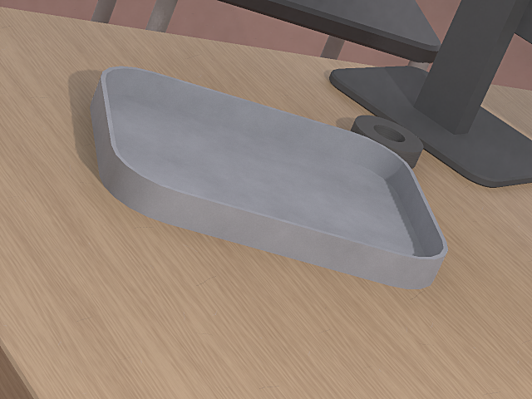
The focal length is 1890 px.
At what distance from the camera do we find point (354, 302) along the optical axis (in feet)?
4.787

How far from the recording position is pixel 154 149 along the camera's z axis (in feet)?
5.144

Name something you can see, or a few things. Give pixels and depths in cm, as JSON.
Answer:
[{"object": "tray", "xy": [263, 178], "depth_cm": 160.0}]

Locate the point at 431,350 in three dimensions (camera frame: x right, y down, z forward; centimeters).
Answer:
(12.6, 11.4, 143.5)

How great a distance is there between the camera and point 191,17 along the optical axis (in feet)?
12.711

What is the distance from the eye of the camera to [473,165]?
180.5 centimetres

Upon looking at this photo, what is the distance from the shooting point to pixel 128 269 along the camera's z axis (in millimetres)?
1364

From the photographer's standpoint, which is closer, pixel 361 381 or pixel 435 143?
pixel 361 381

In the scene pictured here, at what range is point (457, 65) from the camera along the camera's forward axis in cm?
185.2

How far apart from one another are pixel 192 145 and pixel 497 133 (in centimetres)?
43.0

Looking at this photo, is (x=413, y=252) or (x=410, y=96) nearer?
(x=413, y=252)

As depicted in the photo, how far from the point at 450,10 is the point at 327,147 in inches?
118.47

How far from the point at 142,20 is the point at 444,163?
6.600ft

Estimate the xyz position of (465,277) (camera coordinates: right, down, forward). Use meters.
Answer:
(0.167, 0.065, 1.584)

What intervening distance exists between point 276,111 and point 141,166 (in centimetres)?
19.6

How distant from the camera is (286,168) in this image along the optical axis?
64.55 inches

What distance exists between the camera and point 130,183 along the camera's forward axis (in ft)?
4.767

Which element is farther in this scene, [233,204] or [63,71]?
[63,71]
